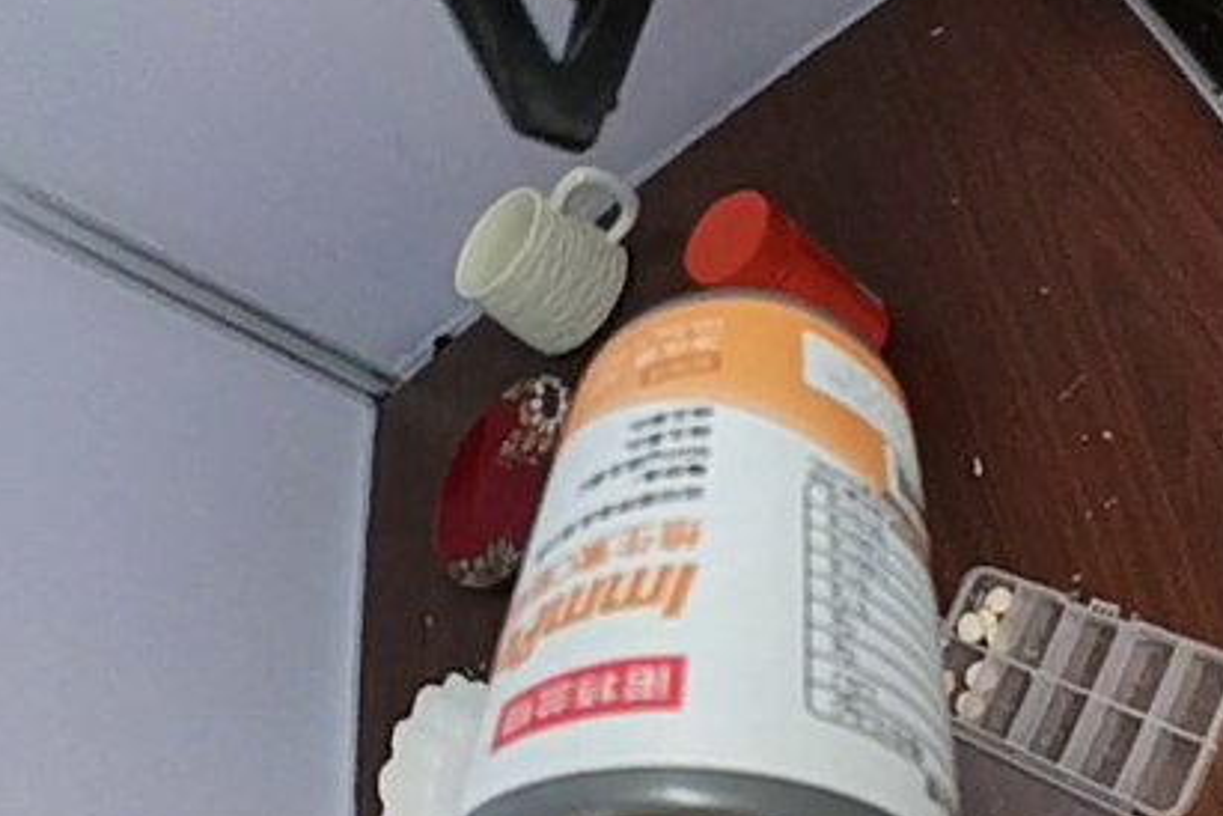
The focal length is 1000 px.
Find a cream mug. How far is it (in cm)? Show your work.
Pixel: (540, 266)
Opposite edges: (504, 325), (605, 174)
Span in pixels = √((605 - 504)² + (325 - 174)²) = 182 px
Real span ≈ 12.8 cm
Distance = focal length · real span / span in pixels = 1000 · 12.8 / 182 = 70.3 cm
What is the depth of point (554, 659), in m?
0.092
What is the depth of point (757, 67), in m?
0.722
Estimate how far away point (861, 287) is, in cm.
49.9
